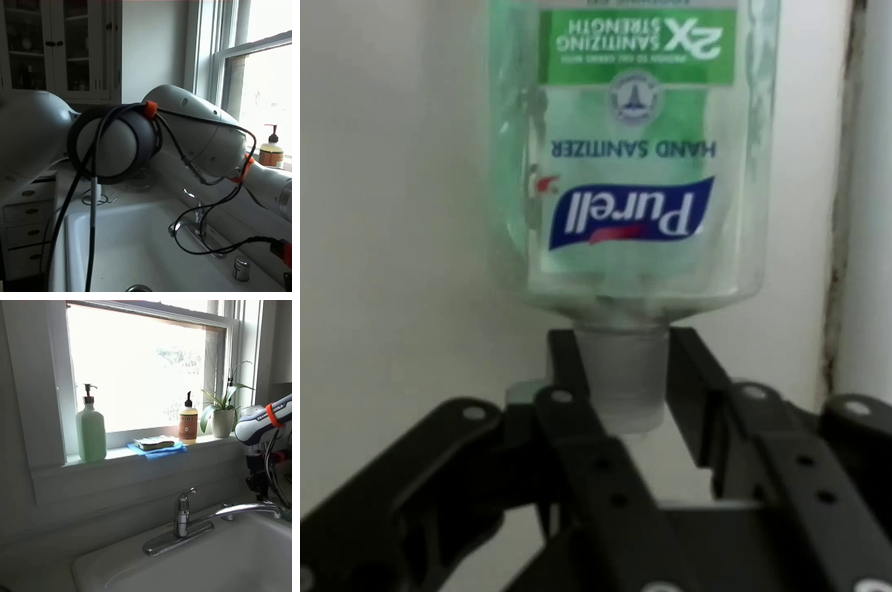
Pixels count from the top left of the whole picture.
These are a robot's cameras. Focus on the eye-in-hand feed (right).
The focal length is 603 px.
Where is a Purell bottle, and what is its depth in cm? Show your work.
Location: (633, 164)
Edges: (496, 218), (766, 218)
Span in the image = 766 − 496 = 270 px
Physical span ≈ 6.5 cm
Depth = focal length × physical span ÷ span in the image = 603 × 6.5 ÷ 270 = 14.5 cm
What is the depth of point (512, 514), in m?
0.205
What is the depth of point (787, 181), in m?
0.187
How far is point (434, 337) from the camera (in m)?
0.198
